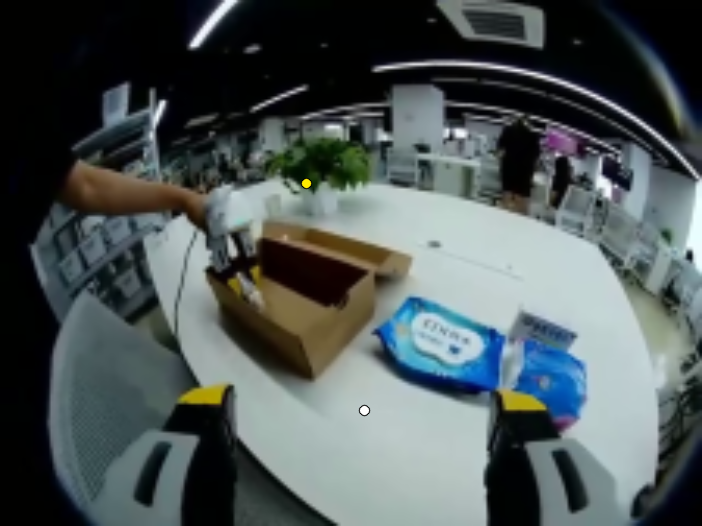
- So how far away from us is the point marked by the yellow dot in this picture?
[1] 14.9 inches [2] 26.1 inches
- 2
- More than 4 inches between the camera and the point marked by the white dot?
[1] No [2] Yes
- 2
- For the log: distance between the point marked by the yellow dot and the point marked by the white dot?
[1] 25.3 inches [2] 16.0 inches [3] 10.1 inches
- 1
